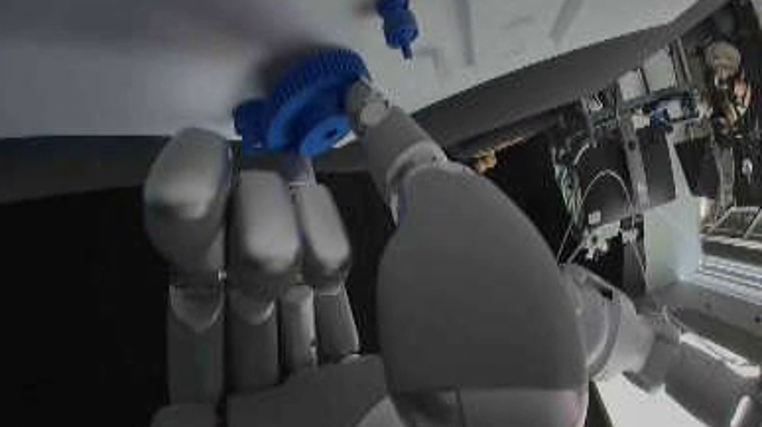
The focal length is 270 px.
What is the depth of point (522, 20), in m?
0.113
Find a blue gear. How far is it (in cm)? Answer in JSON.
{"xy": [304, 113], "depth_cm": 12.4}
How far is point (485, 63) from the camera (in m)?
0.172
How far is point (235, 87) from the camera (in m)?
0.118
